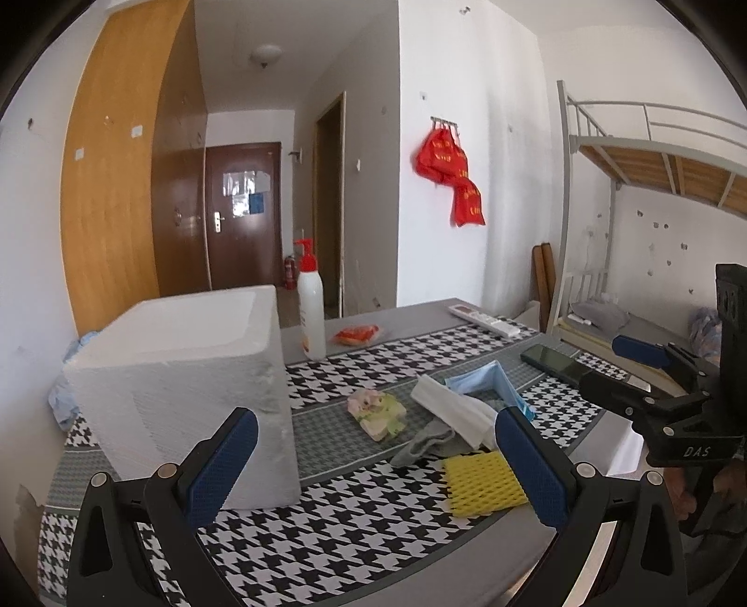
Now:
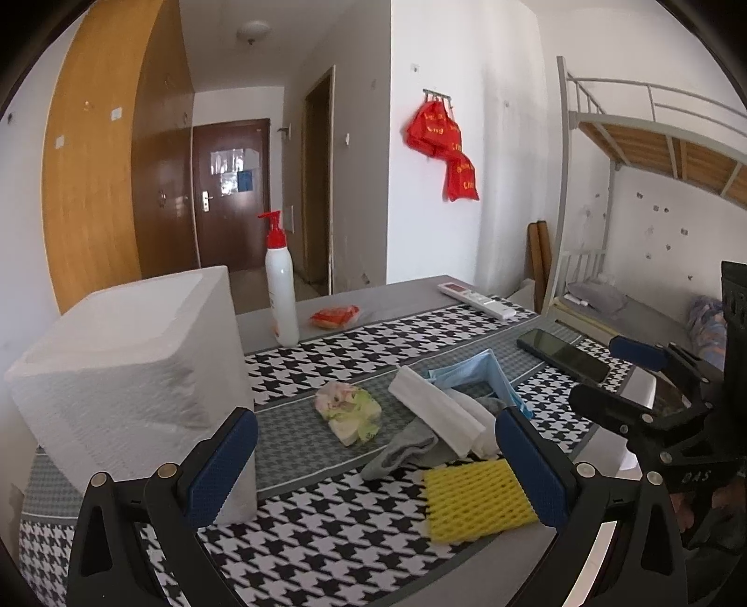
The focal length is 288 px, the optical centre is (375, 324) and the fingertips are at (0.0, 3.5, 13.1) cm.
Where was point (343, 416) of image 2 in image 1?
[373, 416]
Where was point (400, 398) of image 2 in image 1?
[420, 402]
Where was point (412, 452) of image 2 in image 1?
[434, 443]
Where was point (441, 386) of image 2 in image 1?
[456, 391]
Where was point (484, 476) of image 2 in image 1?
[494, 462]
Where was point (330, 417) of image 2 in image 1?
[362, 417]
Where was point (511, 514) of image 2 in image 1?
[519, 493]
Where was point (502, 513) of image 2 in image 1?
[511, 492]
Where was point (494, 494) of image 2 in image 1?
[503, 477]
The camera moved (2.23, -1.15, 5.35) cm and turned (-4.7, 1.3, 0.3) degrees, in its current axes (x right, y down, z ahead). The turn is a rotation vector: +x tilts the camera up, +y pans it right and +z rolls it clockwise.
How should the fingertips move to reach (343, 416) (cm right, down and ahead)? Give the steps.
Same point in image 1: (373, 416)
Lens distortion: small
With the camera's turn undone = (373, 416) rotated by (4.7, -1.3, -0.3) degrees = (367, 391)
Disparity in y = 391 - 416 = -25 px
Pixels from centre = 391 - 324 = 67 px
Depth = (focal length × move down - pixels from centre × move ahead) / disparity = (288 × (-1.15) - 67 × 5.35) / (-25) = (-331.2 - 358.45) / (-25) = -689.65 / (-25) = 27.6 cm
Right of the camera ≈ -3.2 cm
Down from the camera ≈ 9.1 cm
Offset = (right, down, depth) - fingertips = (-3.2, 9.1, 27.6) - (0.0, 3.5, 13.1) = (-3.2, 5.6, 14.5) cm
Between the fingers? no
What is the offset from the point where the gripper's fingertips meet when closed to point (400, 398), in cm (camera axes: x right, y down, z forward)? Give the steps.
Same point in image 1: (420, 402)
Lens distortion: small
With the camera's turn undone = (420, 402) rotated by (4.7, -1.3, -0.3) degrees = (413, 377)
Disparity in y = 377 - 398 = -21 px
Pixels from centre = 377 - 324 = 53 px
Depth = (focal length × move down - pixels from centre × move ahead) / disparity = (288 × (-1.15) - 53 × 5.35) / (-21) = (-331.2 - 283.55) / (-21) = -614.75 / (-21) = 29.3 cm
Right of the camera ≈ 2.6 cm
Down from the camera ≈ 7.7 cm
Offset = (right, down, depth) - fingertips = (2.6, 7.7, 29.3) - (0.0, 3.5, 13.1) = (2.6, 4.2, 16.2) cm
Between the fingers? no
